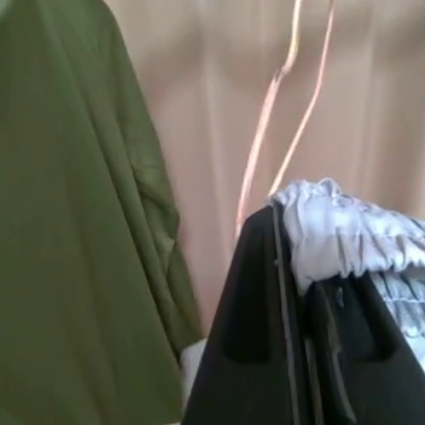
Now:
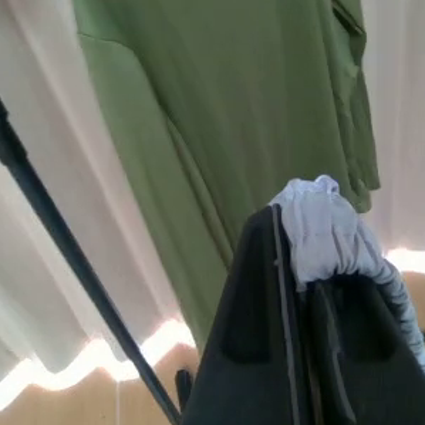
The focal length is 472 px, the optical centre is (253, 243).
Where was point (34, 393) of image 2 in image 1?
out of view
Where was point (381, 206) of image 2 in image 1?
hidden
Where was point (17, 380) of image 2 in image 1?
out of view
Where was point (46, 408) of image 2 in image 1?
out of view
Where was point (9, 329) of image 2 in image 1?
out of view
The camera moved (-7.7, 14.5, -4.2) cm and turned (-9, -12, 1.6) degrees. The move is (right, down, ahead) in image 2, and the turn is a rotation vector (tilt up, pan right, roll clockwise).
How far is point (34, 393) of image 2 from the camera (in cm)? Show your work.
Same point in image 1: out of view, so can't triangulate
Depth ≈ 119.0 cm
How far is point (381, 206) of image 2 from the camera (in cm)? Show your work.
Same point in image 1: hidden, so can't triangulate
Depth ≈ 106.5 cm
